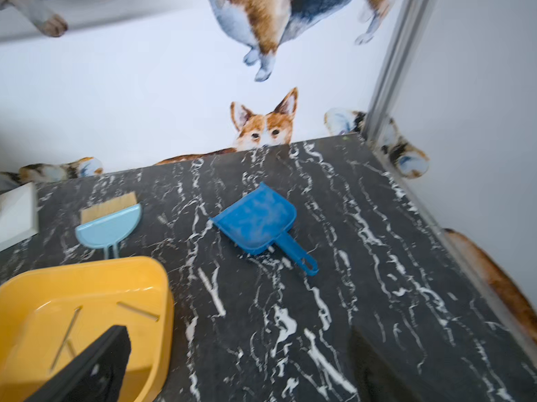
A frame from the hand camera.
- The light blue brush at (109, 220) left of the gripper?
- Yes.
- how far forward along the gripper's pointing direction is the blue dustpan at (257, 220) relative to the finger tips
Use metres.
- ~0.290 m.
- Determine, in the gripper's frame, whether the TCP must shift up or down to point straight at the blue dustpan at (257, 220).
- Down.
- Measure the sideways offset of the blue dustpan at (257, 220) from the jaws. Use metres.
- 0.032 m right.
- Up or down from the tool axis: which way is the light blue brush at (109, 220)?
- Down.
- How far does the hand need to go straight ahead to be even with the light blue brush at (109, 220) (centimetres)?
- ~32.4 cm.
